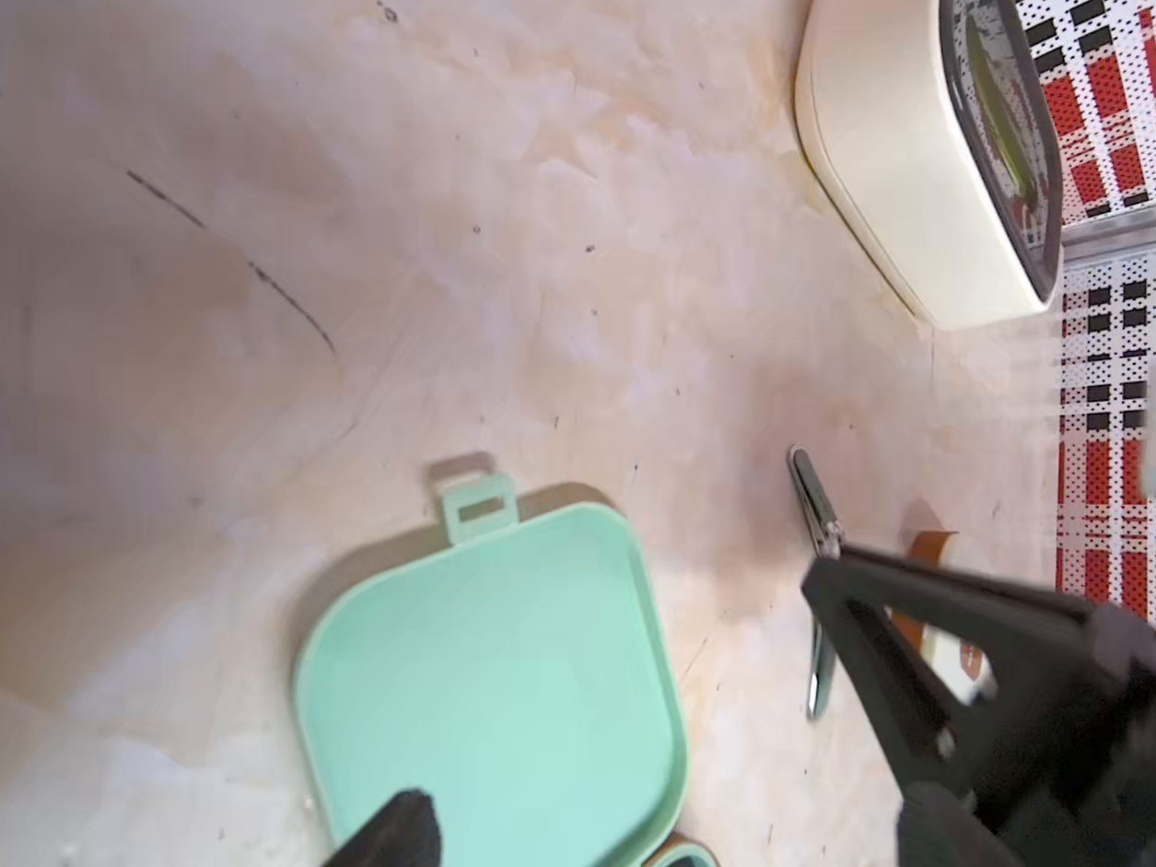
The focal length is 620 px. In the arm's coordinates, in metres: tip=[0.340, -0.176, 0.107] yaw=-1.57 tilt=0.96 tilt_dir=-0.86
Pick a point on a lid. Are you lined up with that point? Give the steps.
Lid: pixel (482, 677)
Going straight down, the gripper lands at: (406, 711)
Gap right in the image: about 0.020 m
Gap up in the image: about 0.005 m
Image right, in the arm's axes = (cos(yaw), sin(yaw)) = (cos(-1.57), sin(-1.57)) = (0.001, -1.000)
Image up, in the arm's axes = (-sin(yaw), cos(yaw)) = (1.000, 0.001)
Move = gap right * image right + gap up * image up = 0.020 * (0.001, -1.000) + 0.005 * (1.000, 0.001) = (0.005, -0.020) m
Target = tip + move = (0.340, -0.176) + (0.005, -0.020) = (0.345, -0.196) m
Length of the move = sqrt(0.005^2 + (-0.020)^2) = 0.021 m
Lined up (within 0.02 m)? 0.021 >= 0.02, so no
